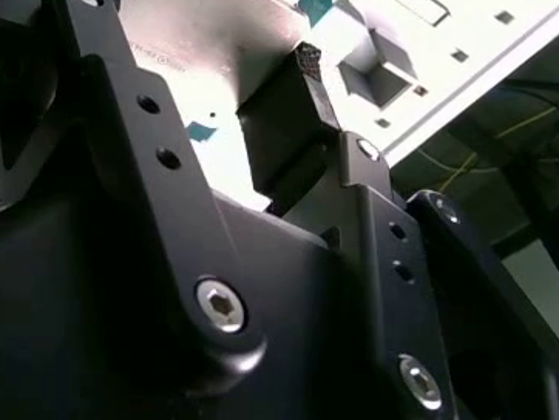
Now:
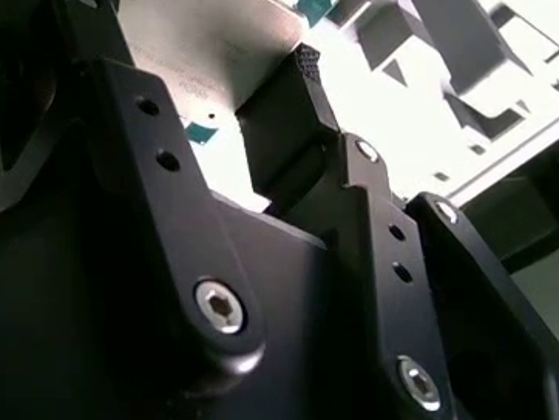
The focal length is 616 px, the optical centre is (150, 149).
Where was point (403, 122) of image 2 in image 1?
hidden
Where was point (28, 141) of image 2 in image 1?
on the gripper
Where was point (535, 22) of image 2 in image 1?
out of view
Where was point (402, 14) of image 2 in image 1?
out of view
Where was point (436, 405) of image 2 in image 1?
on the gripper
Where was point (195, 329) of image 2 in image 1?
on the gripper
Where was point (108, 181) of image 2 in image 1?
on the gripper
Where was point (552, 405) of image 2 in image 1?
on the gripper
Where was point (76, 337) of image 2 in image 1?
on the gripper
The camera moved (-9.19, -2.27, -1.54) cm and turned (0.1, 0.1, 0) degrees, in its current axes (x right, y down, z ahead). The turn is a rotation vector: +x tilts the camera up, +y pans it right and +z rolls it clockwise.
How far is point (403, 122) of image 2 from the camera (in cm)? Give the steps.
Same point in image 1: hidden, so can't triangulate
Estimated depth ≈ 50.9 cm
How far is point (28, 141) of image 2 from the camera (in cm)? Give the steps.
Same point in image 1: it moves with the camera, so can't triangulate
Estimated depth ≈ 10.5 cm
